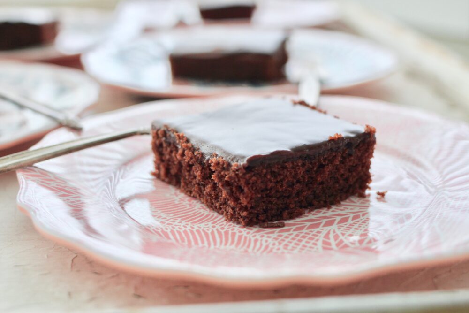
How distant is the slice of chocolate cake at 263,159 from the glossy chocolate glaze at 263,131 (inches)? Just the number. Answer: 0.7
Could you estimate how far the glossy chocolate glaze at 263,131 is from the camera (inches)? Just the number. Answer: 10.9
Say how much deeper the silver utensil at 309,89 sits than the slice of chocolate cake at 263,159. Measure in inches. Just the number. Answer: 3.6
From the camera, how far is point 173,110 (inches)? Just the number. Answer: 13.0
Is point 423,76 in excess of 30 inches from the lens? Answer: no
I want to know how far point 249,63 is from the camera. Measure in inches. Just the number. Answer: 15.9
